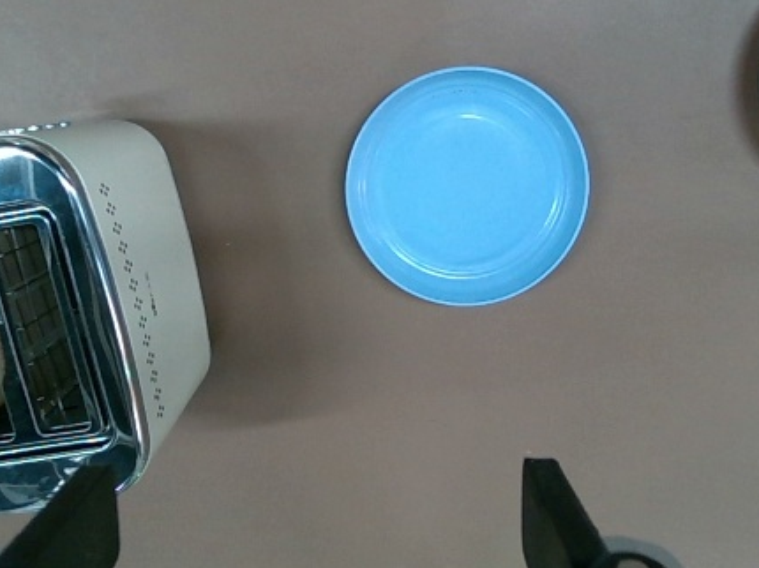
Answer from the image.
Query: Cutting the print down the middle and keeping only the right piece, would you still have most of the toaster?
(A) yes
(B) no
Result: B
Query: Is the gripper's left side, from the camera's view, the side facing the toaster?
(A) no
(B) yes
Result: B
